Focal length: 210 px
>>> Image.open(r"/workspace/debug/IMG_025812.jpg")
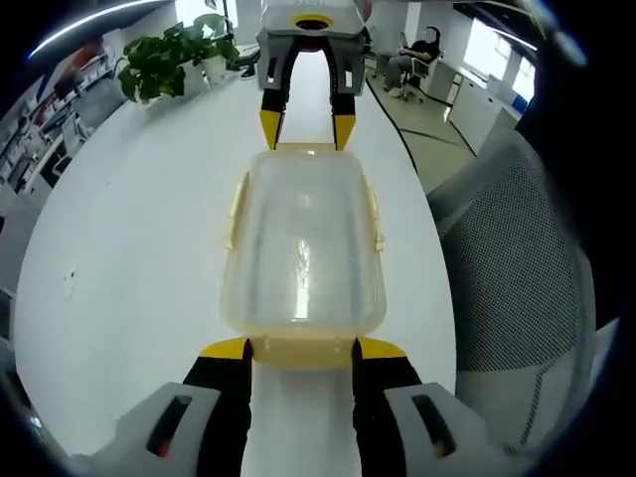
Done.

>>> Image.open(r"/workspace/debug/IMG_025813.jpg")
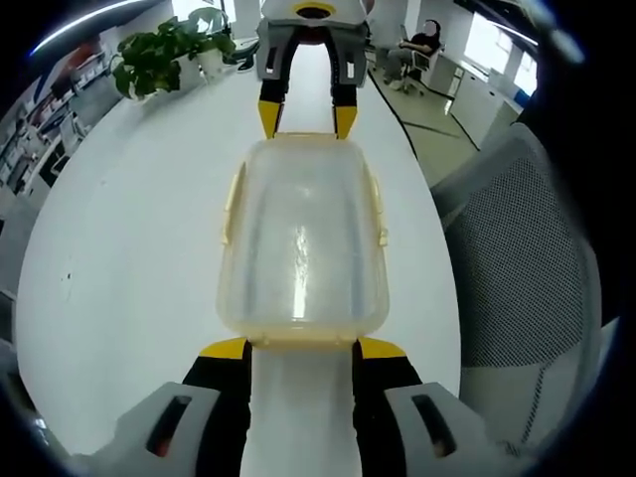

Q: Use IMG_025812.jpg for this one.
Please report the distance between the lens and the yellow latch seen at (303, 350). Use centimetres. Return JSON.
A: {"answer_cm": 11.1}
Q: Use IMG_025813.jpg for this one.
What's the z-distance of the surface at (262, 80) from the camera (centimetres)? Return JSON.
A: {"answer_cm": 15.0}
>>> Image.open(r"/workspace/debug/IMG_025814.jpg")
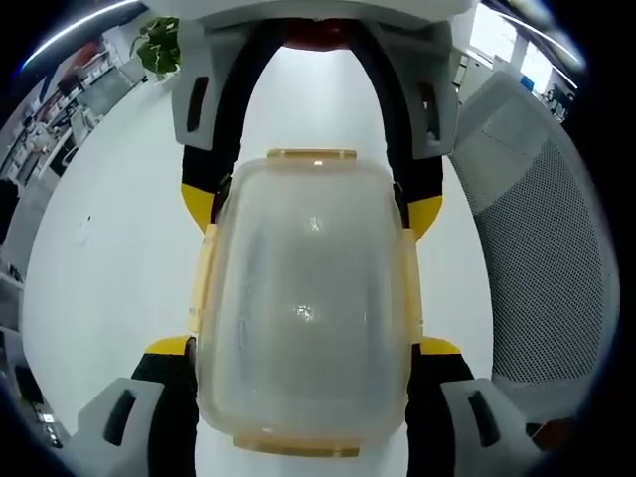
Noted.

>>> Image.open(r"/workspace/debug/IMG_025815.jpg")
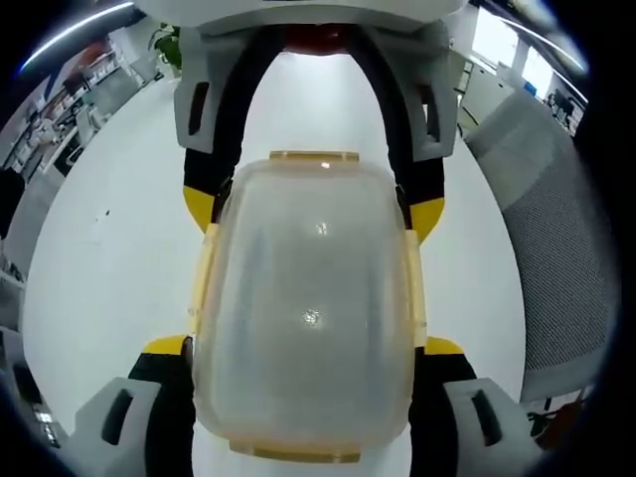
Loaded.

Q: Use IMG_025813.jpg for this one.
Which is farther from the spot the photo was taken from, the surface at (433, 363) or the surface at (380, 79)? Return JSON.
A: {"answer": "surface at (380, 79)"}
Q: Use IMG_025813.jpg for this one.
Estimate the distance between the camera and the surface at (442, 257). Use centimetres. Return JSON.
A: {"answer_cm": 21.5}
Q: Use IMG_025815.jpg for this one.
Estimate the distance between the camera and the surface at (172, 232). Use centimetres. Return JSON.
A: {"answer_cm": 19.6}
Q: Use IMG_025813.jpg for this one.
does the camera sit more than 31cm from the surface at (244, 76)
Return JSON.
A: {"answer": true}
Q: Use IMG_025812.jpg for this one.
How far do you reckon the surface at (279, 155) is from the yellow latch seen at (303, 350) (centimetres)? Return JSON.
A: {"answer_cm": 18.9}
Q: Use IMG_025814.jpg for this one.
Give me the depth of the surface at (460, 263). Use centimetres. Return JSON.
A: {"answer_cm": 17.3}
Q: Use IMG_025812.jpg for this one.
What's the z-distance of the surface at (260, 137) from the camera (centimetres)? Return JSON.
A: {"answer_cm": 32.5}
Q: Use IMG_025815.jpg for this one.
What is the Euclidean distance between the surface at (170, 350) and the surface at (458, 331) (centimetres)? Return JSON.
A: {"answer_cm": 21.2}
